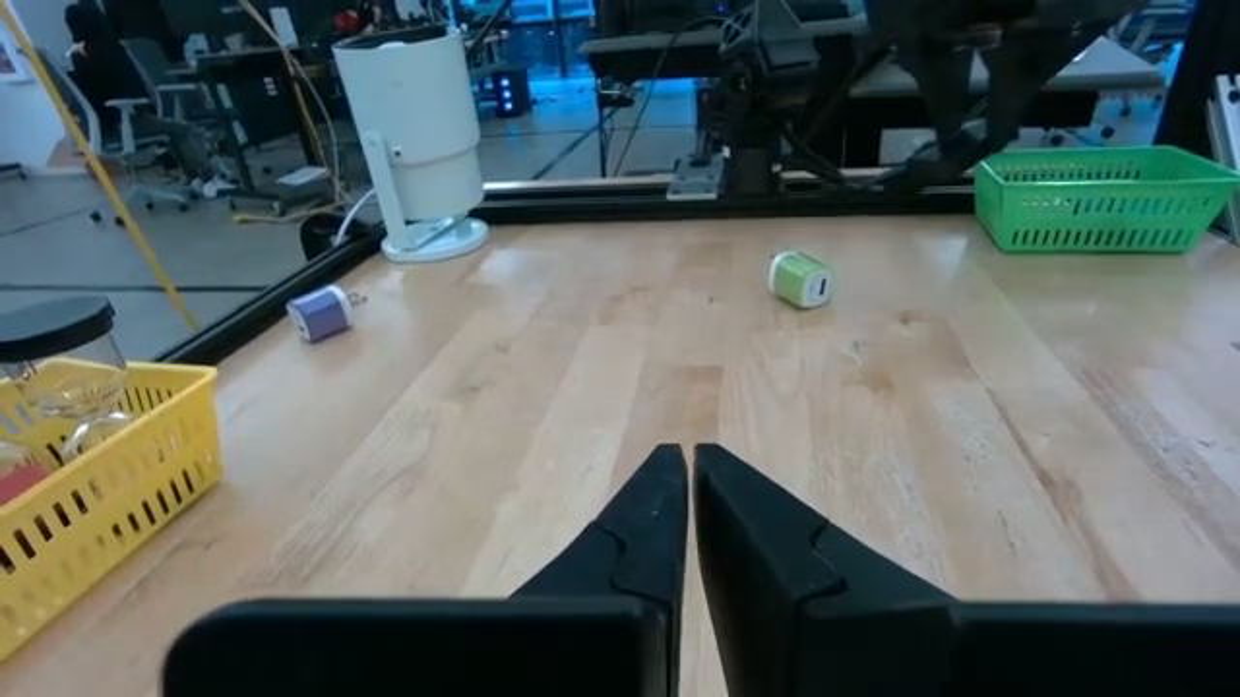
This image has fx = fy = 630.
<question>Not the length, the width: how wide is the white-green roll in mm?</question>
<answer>42</answer>
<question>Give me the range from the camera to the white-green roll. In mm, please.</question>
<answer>421</answer>
